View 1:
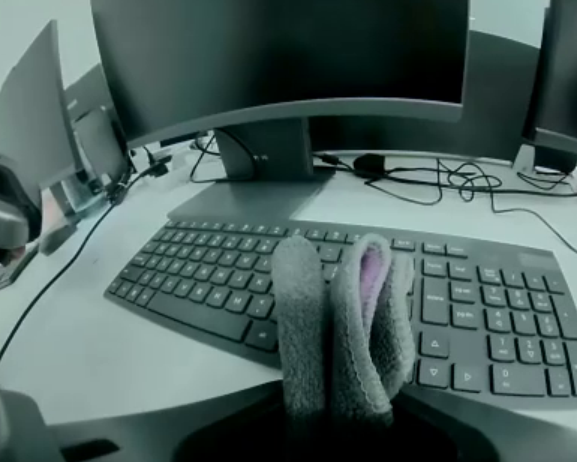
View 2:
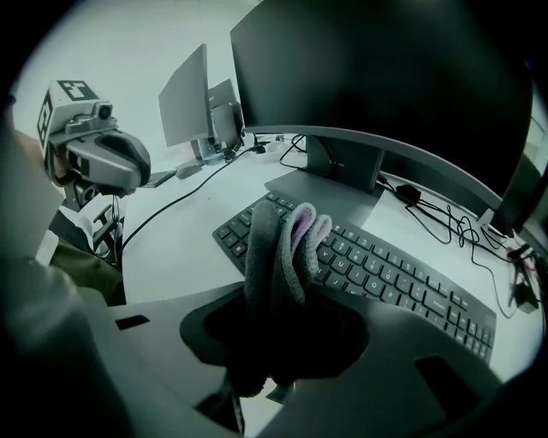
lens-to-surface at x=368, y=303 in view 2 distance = 55 mm
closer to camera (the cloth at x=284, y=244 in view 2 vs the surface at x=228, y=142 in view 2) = the cloth at x=284, y=244 in view 2
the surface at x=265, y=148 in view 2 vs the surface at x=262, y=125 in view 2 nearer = the surface at x=262, y=125 in view 2
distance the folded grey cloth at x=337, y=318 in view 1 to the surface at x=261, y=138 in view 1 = 324 mm
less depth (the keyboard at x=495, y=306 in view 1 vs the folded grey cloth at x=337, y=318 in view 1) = the folded grey cloth
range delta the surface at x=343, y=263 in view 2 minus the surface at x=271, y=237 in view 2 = 22 mm
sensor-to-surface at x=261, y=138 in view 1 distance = 346 mm
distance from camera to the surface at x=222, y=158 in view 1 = 403 mm
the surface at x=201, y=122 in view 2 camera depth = 331 mm
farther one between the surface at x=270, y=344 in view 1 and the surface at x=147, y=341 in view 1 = the surface at x=147, y=341 in view 1
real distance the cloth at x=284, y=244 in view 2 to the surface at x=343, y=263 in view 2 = 74 mm
